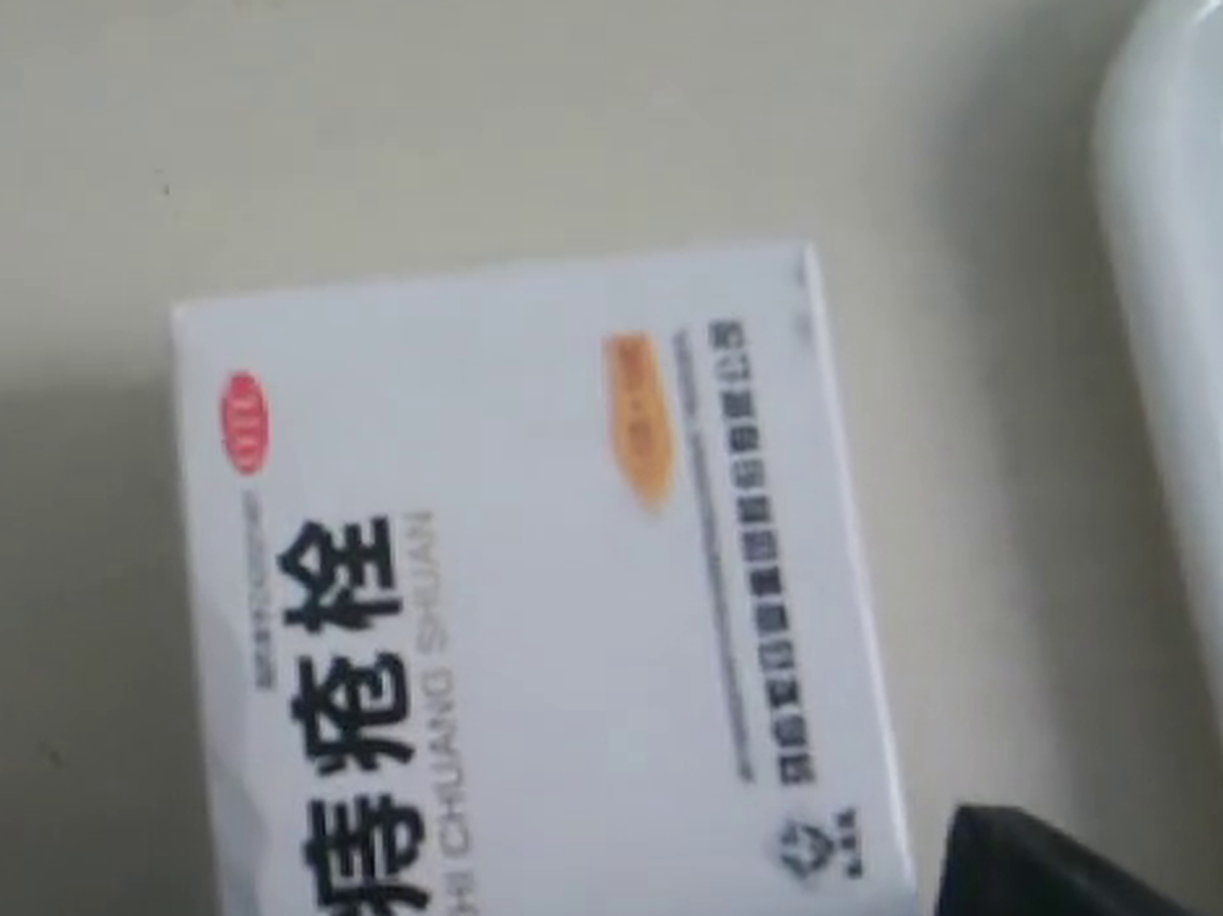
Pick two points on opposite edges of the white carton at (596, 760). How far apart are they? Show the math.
Actual size ~ 5.1 cm
Edge pixels: (211, 794), (891, 735)
Apparent size = sqrt((891 - 211)**2 + (794 - 735)**2) = 683 px
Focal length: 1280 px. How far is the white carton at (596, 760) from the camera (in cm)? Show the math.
Distance from the camera = focal length * actual size / apparent size = 1280 * 5.1 / 683 = 9.6 cm
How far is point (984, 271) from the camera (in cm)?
14.4
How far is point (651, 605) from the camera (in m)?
0.10
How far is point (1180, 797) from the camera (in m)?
0.14
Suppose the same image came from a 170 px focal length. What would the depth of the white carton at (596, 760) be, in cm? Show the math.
Distance from the camera = focal length * actual size / apparent size = 170 * 5.1 / 683 = 1.3 cm
